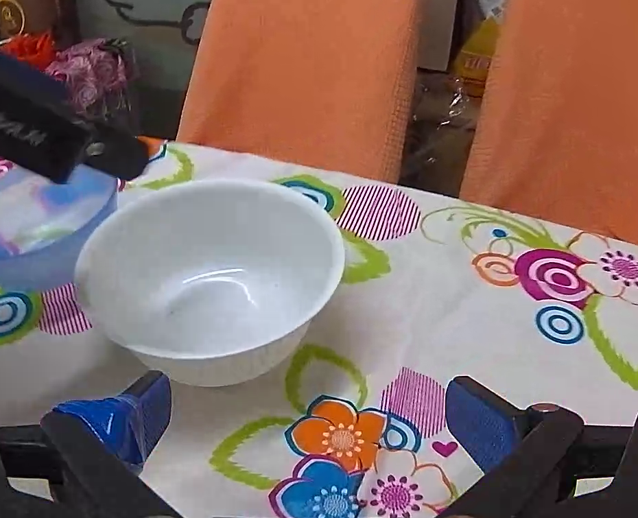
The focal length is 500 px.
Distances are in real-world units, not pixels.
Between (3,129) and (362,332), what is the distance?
0.578 ft

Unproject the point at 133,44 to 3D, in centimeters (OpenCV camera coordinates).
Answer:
(-58.0, -67.0, 143.5)

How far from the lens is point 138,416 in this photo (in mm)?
105

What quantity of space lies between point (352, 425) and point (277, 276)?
82 mm

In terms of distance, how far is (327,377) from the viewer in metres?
0.219

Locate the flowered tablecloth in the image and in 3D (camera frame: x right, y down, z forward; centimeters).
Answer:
(520,356), at (9.5, 4.6, 22.6)

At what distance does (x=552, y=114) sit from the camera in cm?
63.2

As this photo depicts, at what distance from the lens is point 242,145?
0.816m

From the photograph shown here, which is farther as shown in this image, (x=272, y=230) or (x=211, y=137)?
(x=211, y=137)

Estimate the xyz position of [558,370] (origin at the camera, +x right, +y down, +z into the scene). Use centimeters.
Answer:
(11.2, 5.3, 21.9)

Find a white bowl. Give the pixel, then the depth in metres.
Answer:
[211, 280], 0.256 metres

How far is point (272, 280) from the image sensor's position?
9.75 inches

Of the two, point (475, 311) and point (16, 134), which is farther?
point (475, 311)

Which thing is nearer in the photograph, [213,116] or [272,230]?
[272,230]

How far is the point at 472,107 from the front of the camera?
902 millimetres

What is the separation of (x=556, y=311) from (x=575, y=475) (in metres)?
0.183

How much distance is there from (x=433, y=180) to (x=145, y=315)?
77.1 cm

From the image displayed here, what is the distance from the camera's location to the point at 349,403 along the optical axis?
8.19 inches

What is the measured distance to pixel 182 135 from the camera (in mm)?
824

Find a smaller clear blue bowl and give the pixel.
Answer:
[40,232]
